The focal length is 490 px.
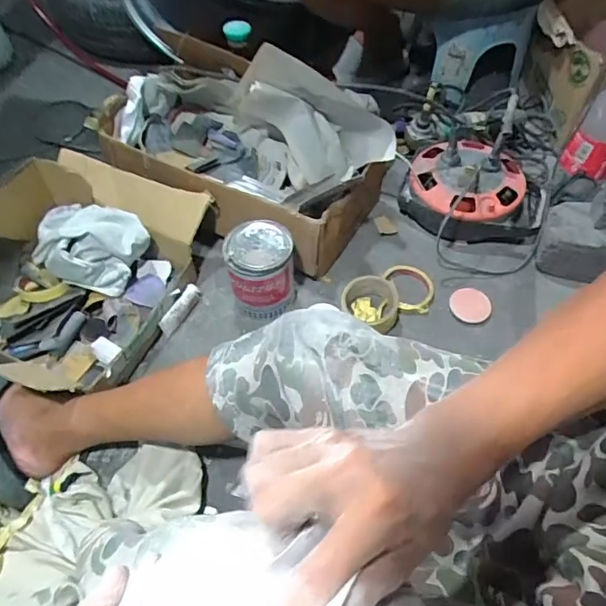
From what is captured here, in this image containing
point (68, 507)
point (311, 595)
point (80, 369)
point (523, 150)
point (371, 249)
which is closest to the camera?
point (311, 595)

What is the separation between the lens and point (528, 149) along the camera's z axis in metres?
1.035

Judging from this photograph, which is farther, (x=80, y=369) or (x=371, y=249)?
(x=371, y=249)

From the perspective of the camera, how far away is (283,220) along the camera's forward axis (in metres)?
0.786

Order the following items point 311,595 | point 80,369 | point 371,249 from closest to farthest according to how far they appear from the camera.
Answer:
point 311,595
point 80,369
point 371,249

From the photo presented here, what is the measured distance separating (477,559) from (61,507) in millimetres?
496

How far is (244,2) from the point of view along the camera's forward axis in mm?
925

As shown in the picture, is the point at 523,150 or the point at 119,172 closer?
the point at 119,172

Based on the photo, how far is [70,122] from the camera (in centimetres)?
108.8

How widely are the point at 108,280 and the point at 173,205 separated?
15.9 centimetres

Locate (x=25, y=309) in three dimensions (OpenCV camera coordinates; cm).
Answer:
(-44.1, 1.1, 78.4)

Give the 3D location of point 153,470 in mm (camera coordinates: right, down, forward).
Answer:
(-198, 222, 652)

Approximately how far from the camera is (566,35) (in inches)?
36.19

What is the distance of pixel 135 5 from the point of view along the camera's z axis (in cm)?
108.2

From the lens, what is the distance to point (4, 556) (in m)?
0.578

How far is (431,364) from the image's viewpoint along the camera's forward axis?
459 millimetres

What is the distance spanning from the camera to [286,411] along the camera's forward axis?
48.4 cm

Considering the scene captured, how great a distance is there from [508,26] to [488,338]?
656 mm

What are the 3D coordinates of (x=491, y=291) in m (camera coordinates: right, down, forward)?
(0.325, -0.020, 0.851)

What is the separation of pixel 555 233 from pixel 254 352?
59.3 centimetres

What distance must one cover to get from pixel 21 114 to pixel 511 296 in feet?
3.707

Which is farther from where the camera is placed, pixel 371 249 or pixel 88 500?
pixel 371 249

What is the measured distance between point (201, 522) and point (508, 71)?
116.8 cm
